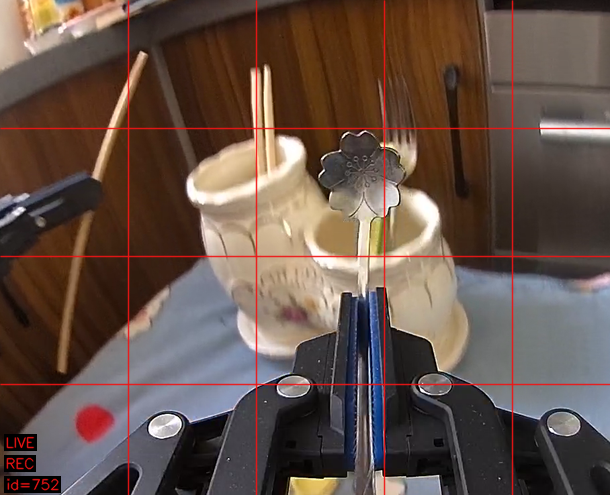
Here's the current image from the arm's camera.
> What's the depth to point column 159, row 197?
62.8 centimeters
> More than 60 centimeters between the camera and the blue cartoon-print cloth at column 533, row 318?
No
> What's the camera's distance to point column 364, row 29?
39.2 centimeters
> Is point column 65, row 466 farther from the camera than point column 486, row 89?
No
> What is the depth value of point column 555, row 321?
26.9 centimeters
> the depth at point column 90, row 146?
51.0 centimeters
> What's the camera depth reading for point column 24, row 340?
45.7 centimeters
